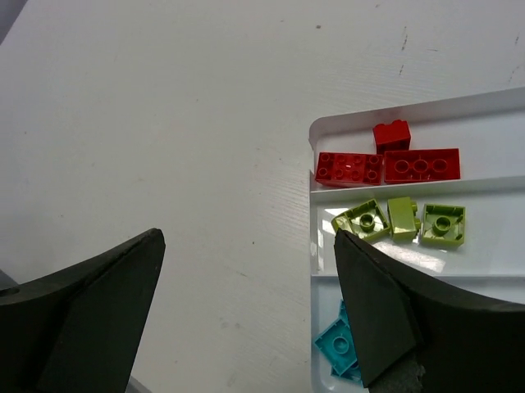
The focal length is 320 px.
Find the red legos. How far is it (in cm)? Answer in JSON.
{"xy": [389, 160], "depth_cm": 30.9}
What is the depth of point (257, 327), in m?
0.326
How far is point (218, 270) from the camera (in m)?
0.360
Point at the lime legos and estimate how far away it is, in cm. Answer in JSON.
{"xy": [402, 222], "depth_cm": 27.7}
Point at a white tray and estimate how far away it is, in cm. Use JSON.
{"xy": [312, 230], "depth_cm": 33.0}
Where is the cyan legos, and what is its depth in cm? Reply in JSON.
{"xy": [338, 345], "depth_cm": 26.4}
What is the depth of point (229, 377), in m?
0.321
